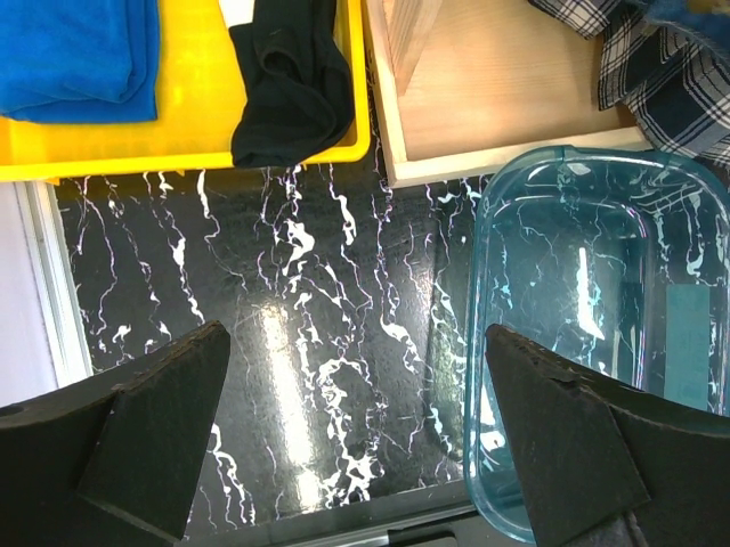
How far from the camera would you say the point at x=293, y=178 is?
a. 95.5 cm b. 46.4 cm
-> b
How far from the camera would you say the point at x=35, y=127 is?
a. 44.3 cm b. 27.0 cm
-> a
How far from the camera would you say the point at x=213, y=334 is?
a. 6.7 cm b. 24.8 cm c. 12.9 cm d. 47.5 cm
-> c
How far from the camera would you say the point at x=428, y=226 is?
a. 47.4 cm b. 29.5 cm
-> a
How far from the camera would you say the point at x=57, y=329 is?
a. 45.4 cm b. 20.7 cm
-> a
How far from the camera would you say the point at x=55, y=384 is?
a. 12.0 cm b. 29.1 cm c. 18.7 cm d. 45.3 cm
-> d
